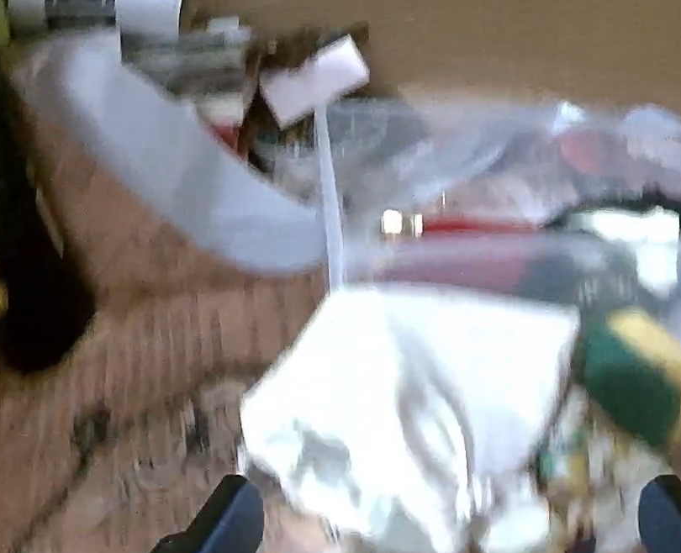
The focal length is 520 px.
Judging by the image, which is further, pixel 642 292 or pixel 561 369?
pixel 642 292

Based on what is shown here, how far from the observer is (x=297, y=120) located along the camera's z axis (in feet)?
1.19

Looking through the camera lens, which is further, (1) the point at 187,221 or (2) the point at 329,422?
(1) the point at 187,221

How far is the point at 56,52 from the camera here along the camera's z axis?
238mm

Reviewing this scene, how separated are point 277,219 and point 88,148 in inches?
5.24

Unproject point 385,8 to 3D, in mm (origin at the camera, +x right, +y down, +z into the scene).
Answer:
(26, -221, 386)

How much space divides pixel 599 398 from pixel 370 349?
10.9 cm

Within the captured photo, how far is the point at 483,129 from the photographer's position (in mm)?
319

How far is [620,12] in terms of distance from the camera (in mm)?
389

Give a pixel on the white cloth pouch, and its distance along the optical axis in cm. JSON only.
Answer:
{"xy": [401, 420], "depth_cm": 13.7}

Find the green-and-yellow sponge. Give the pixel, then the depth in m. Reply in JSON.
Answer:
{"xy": [645, 377], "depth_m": 0.172}

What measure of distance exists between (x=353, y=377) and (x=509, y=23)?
0.38 m

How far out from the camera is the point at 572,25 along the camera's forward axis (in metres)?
0.40

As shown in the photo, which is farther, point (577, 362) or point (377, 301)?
point (577, 362)

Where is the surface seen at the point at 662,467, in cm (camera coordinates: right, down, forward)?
(12.2, 7.2, 16.0)

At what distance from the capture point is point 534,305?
206mm

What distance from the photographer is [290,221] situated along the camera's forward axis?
0.34 metres

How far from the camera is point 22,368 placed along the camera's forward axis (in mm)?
255

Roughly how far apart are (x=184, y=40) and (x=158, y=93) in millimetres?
40
